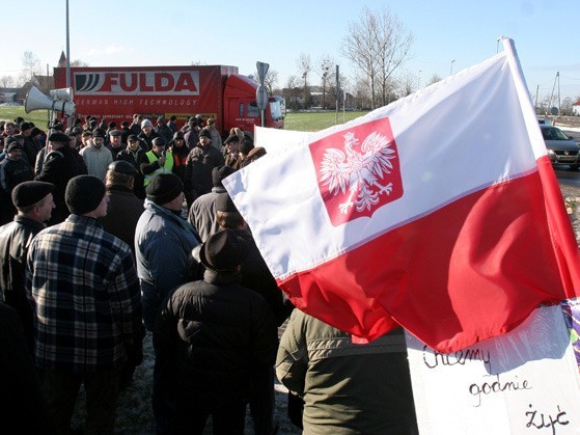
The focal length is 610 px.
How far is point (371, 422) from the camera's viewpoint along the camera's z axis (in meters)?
2.77

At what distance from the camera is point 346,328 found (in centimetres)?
251

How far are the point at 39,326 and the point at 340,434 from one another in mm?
2084

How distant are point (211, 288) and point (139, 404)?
6.53ft

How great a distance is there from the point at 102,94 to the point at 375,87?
38.0 feet

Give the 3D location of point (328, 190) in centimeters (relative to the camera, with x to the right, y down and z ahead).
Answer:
(16, -12, 260)

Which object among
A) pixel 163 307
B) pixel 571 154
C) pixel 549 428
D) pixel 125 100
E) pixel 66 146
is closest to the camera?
pixel 549 428

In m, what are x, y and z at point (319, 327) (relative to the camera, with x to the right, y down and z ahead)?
(0.13, 0.50, 2.77)

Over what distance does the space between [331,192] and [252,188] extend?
0.37 metres

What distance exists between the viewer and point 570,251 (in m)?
2.15

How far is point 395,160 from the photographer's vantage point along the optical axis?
2.53 m

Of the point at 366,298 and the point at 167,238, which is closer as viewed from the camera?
the point at 366,298

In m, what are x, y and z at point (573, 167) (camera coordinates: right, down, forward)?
(9.38, -1.65, 20.21)

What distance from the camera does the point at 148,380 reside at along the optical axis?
5.22 meters

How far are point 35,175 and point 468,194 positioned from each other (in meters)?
8.12

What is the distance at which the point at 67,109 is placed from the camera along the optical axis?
42.0ft

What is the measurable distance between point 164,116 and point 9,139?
1429cm

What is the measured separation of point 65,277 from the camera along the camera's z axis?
12.0ft

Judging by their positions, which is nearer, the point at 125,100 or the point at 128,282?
the point at 128,282

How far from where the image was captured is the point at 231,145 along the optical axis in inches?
373

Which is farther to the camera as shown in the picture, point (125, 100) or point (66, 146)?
point (125, 100)

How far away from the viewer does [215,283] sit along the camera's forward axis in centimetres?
336

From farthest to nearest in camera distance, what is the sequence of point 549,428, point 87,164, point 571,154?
point 571,154, point 87,164, point 549,428
